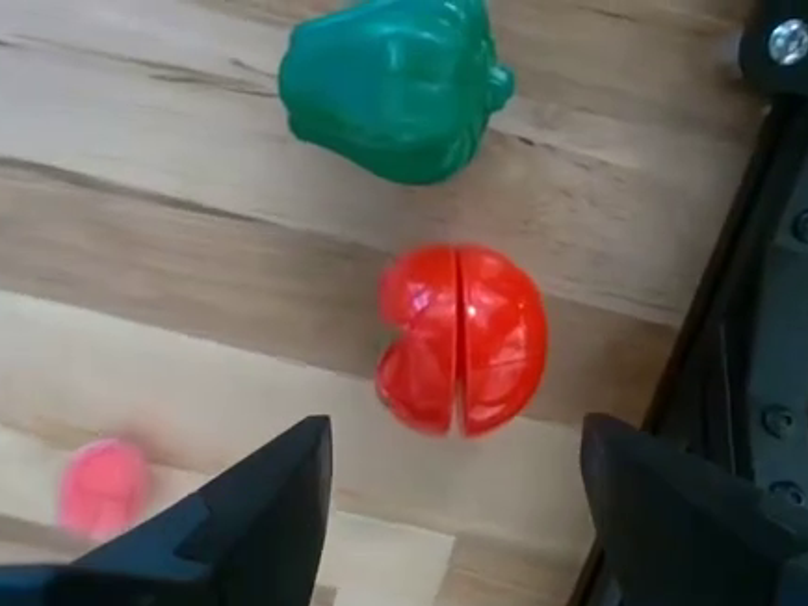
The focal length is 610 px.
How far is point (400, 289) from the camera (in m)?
0.158
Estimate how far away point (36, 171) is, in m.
0.189
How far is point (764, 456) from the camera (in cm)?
15.4
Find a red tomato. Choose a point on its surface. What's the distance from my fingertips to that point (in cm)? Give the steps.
Where the fingertips would meet: at (466, 440), depth ≈ 10.9 cm
Red tomato: at (459, 298), depth ≈ 15.2 cm
Ahead = object depth − fingertip depth = 15.2 − 10.9 = 4.3 cm
Right of the fingertips ≈ 0.2 cm
Down from the fingertips ≈ -2.8 cm
Distance = √(ahead² + right² + down²) = √(4.3² + 0.2² + (-2.8)²) = 5.1 cm
